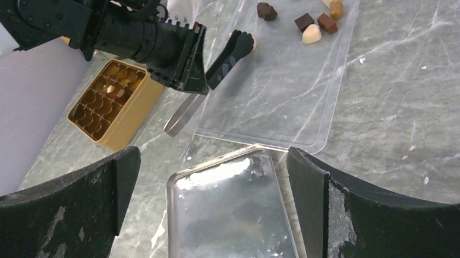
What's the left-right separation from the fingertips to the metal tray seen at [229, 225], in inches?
Right: 0.6 inches.
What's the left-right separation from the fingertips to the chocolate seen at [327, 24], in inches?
Right: 6.9 inches.
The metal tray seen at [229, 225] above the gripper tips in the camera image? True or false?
False.
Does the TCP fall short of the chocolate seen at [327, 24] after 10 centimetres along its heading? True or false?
True.
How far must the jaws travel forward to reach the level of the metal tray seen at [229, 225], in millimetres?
38 millimetres.
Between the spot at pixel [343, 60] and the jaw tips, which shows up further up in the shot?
The spot at pixel [343, 60].
